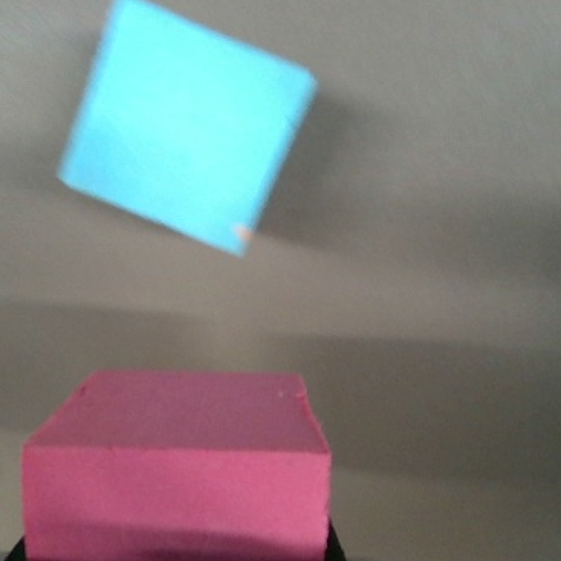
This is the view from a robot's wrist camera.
**Question:** Would you mind estimating how wide the light blue cube at x=191, y=113 is? [m]
**Answer:** 0.063

**Question:** Depth comparison between the pink block and the light blue cube at x=191, y=113: which is farther?
**Answer:** light blue cube

